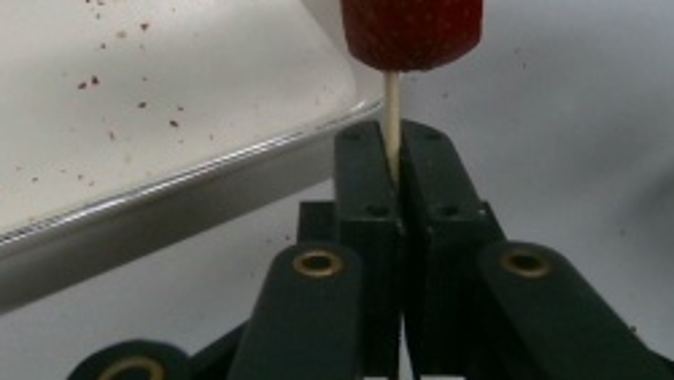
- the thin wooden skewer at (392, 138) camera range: 9.2 centimetres
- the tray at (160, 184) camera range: 12.1 centimetres
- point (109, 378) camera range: 5.7 centimetres
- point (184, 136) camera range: 14.6 centimetres
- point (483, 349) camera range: 7.2 centimetres
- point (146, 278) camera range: 12.8 centimetres
